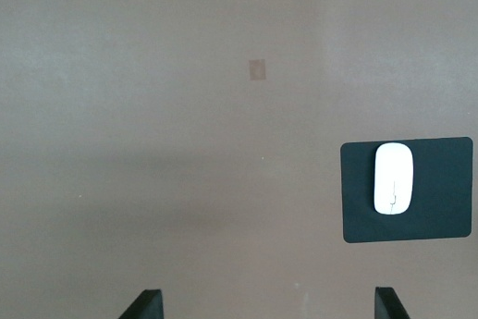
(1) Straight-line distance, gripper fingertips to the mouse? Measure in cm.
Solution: approx. 42.8 cm
